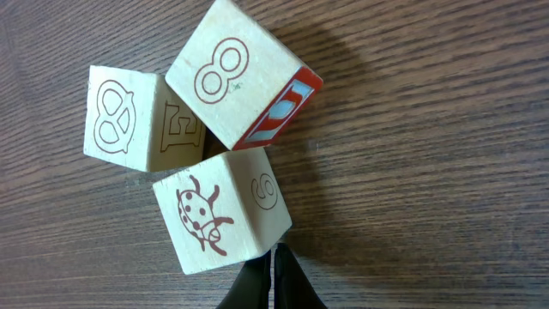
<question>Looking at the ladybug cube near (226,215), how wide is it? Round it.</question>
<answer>About 0.04 m.</answer>
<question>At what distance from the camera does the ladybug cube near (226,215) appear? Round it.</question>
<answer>About 0.08 m.</answer>
